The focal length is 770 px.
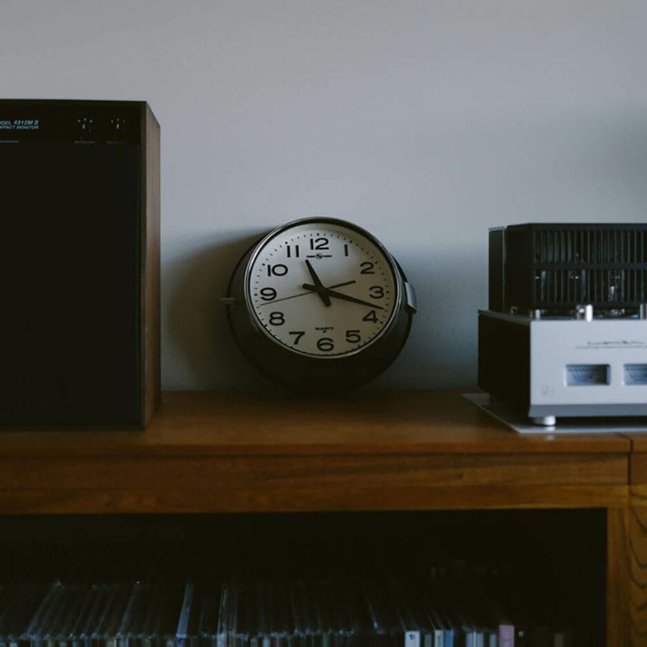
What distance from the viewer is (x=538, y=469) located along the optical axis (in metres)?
0.91

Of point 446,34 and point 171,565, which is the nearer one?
point 171,565

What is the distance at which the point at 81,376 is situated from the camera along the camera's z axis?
98 centimetres

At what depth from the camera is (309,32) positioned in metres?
1.31

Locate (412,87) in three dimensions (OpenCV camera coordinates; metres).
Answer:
(0.15, -0.41, 1.33)

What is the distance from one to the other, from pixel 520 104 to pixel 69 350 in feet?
2.83

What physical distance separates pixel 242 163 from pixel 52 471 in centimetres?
64

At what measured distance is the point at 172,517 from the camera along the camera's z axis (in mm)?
1298

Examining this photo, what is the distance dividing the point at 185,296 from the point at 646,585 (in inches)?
32.5

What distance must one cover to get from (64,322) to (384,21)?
2.49ft

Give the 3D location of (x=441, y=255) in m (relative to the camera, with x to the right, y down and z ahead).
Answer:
(0.21, -0.12, 1.35)

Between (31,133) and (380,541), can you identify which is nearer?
(31,133)

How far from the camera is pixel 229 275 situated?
132 cm

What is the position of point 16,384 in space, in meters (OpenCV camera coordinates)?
(-0.39, 0.08, 0.97)

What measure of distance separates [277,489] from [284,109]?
694 mm

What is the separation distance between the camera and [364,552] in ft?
3.84

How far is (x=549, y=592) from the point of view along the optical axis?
1056 millimetres

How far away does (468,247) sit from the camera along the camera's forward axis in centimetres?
135

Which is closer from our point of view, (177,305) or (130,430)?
(130,430)

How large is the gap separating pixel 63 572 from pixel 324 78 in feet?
2.90

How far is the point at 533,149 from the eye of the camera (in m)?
1.34
